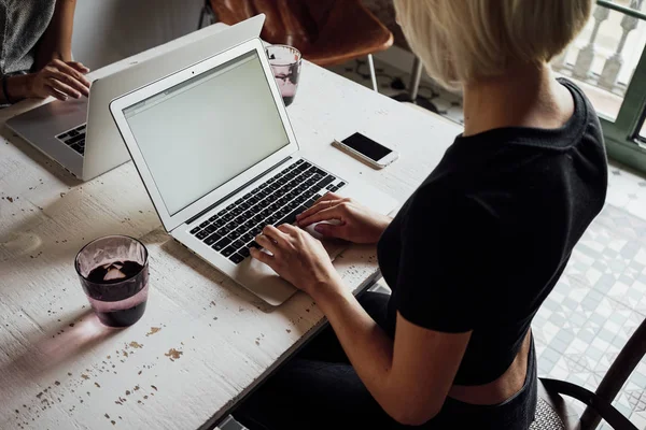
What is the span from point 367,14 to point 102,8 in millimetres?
1081

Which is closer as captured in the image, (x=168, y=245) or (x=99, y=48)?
(x=168, y=245)

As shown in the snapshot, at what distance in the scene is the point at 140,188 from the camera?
47.7 inches

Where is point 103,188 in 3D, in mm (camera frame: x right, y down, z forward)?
(-410, -49, 1204)

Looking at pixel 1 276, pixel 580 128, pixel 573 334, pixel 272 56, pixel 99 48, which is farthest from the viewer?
pixel 99 48

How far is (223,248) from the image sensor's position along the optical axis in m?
1.08

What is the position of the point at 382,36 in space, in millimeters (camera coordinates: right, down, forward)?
(234, -702, 2520)

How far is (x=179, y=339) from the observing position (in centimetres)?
94

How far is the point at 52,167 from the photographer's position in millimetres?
1240

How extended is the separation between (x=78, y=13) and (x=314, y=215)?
6.17ft

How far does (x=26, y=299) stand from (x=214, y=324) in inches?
11.4

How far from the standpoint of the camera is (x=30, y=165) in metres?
1.24

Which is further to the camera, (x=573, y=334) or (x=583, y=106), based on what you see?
(x=573, y=334)

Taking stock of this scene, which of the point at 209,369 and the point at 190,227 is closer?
the point at 209,369

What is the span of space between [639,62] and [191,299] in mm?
2271

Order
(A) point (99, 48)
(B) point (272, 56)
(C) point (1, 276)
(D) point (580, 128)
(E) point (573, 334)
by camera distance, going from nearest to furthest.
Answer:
(D) point (580, 128), (C) point (1, 276), (B) point (272, 56), (E) point (573, 334), (A) point (99, 48)

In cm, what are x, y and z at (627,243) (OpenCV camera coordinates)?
(112, 11, 237)

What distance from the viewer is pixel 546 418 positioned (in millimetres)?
1135

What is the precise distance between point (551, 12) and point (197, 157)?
0.63m

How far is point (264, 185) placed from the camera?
1218mm

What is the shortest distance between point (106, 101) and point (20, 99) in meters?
0.41

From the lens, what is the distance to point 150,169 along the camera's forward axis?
1.05 metres

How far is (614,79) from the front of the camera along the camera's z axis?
291 centimetres
